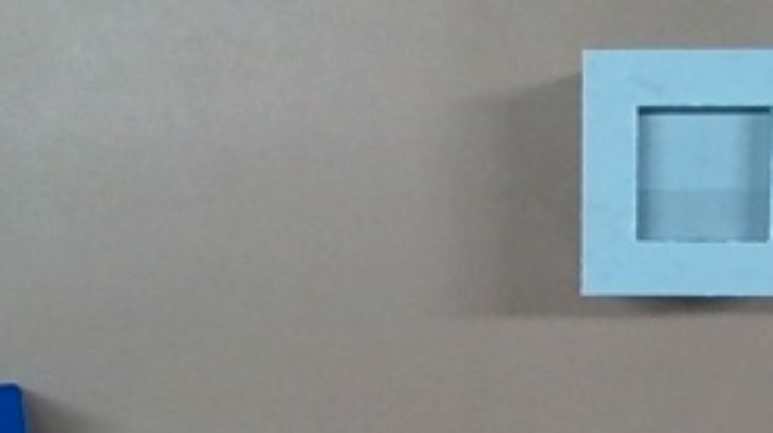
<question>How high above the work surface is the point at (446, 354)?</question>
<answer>0 centimeters</answer>
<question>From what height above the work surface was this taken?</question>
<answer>53 centimeters</answer>
